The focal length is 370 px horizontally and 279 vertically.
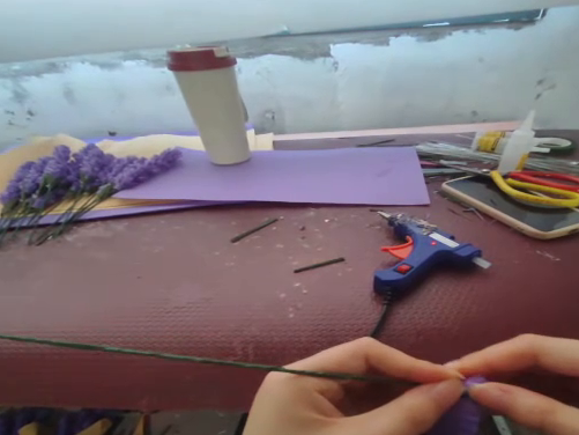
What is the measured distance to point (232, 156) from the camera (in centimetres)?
58.8

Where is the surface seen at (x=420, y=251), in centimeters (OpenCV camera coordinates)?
(11.6, 4.0, 31.4)

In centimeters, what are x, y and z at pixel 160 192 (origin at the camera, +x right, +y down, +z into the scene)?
(-16.9, -4.1, 51.3)

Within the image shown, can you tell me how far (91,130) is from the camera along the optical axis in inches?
32.99

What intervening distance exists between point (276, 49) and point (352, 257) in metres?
0.568

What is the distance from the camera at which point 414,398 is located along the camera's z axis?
0.136 m

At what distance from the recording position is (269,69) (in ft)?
2.389

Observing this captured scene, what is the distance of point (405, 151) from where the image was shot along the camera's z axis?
58.1 centimetres

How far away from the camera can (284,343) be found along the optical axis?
25.9 centimetres

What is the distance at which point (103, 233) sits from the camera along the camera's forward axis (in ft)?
1.449

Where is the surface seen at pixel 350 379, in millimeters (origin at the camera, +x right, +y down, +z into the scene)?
(26, 92, 146)

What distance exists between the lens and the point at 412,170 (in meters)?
0.508

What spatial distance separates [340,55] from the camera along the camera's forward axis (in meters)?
0.707

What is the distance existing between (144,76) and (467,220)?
0.670 meters

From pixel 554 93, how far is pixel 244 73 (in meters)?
0.600

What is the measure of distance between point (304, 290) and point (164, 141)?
19.83 inches

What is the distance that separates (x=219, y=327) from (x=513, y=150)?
0.449m
